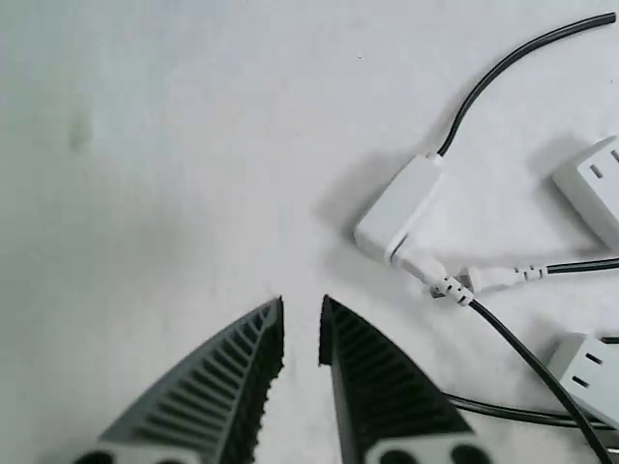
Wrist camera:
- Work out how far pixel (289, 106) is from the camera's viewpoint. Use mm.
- Around 237 mm.
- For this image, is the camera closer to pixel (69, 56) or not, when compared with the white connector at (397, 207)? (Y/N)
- N.
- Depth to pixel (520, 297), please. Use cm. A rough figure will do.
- Around 22 cm.
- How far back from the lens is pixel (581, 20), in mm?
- Around 232 mm.
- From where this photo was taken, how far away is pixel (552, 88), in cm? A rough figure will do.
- Around 23 cm.
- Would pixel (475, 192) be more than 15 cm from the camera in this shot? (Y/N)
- Y.
